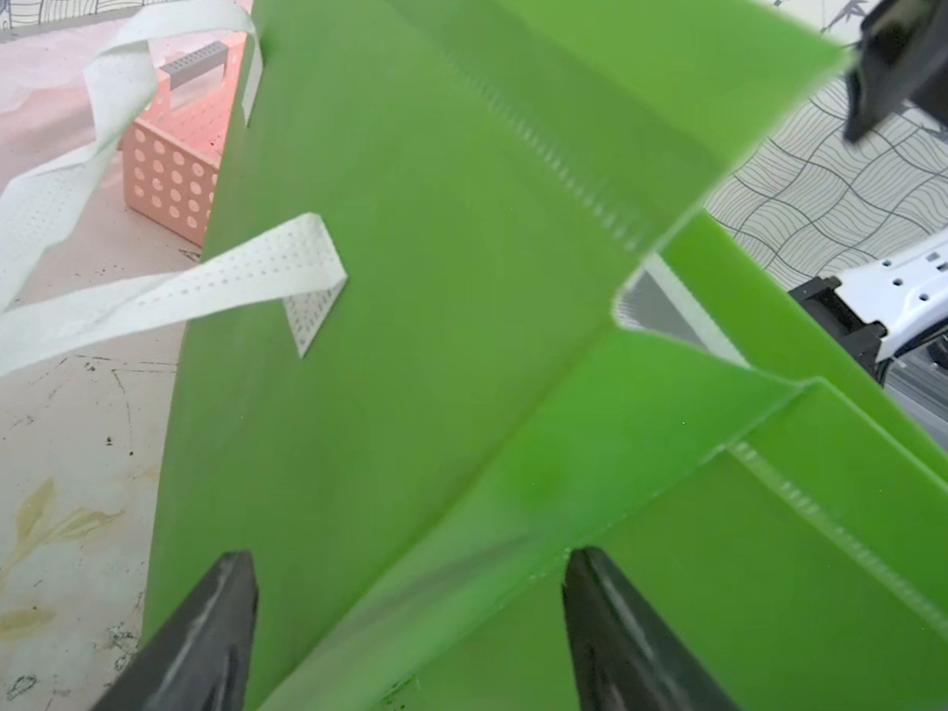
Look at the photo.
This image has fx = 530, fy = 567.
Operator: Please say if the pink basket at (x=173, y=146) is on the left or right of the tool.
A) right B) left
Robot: B)
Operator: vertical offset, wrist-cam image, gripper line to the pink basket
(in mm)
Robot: Up 5 mm.
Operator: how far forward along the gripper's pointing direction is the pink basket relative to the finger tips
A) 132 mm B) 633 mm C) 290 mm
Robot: C)
